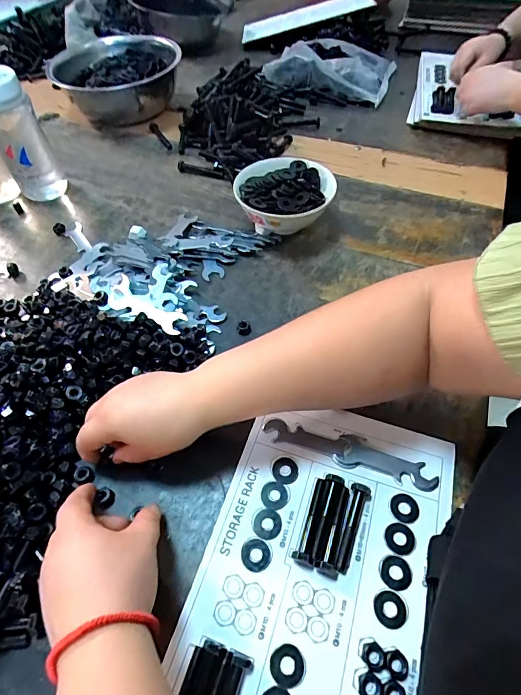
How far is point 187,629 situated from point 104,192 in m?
0.62

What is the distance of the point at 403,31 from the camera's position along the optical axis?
1135mm

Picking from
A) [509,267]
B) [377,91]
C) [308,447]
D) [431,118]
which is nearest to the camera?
[509,267]

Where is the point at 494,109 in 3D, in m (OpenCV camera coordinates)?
(0.404, -0.411, 0.671)

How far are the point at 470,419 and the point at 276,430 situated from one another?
0.20 m

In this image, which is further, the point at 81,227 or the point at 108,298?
the point at 81,227

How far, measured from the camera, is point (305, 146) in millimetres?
727

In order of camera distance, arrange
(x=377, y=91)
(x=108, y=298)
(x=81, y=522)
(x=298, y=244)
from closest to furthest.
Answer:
(x=81, y=522) < (x=108, y=298) < (x=298, y=244) < (x=377, y=91)

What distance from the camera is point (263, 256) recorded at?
545 mm

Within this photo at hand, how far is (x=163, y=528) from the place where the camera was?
0.35m

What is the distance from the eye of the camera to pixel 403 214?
0.59 meters

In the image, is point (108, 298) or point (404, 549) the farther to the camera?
point (108, 298)

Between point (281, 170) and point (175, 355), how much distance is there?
32.1cm

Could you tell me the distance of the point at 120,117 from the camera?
0.75 metres

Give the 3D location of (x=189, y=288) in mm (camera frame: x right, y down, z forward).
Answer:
(-92, -76, 500)

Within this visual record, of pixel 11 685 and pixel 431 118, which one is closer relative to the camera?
pixel 11 685

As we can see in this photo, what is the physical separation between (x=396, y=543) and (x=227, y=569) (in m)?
0.14

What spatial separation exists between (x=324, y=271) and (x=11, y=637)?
0.48 metres

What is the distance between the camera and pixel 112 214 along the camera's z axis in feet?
1.99

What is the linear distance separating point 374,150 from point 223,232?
355mm

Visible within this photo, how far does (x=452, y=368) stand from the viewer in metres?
0.30

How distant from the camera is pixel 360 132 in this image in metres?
0.74

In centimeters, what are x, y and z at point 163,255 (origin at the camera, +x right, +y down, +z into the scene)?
(-12.7, -12.1, 50.9)
